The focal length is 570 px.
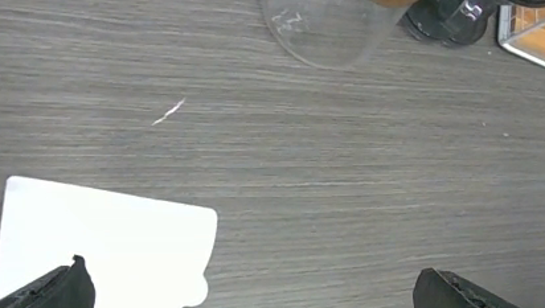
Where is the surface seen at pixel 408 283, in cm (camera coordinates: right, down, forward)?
(9.1, 8.7, 37.5)

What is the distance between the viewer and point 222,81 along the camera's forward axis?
35.6cm

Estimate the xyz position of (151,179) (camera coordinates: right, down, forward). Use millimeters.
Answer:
(-69, 15, 326)

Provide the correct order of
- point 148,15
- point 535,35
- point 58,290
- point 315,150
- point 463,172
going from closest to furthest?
point 58,290
point 148,15
point 315,150
point 463,172
point 535,35

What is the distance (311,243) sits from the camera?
0.35 metres

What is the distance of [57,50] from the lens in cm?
32.2

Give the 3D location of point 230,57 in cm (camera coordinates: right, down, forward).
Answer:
(-2.6, -5.9, 36.2)

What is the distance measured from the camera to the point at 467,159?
16.42 inches

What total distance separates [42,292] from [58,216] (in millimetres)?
196

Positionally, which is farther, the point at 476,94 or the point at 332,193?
the point at 476,94

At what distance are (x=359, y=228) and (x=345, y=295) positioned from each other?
0.147 feet

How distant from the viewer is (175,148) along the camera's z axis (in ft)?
1.10

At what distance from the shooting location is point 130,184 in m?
0.32

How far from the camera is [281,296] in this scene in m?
0.34

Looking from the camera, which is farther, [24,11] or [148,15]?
[148,15]

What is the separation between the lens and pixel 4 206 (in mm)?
292

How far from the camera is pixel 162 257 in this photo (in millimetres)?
318

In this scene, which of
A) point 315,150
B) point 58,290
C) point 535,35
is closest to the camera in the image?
point 58,290

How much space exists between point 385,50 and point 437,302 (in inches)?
11.85

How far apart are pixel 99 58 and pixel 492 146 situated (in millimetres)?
285

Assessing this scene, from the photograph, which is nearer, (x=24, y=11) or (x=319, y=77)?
(x=24, y=11)

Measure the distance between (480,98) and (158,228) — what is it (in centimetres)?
26.2

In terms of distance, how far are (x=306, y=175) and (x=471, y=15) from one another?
13.9 cm
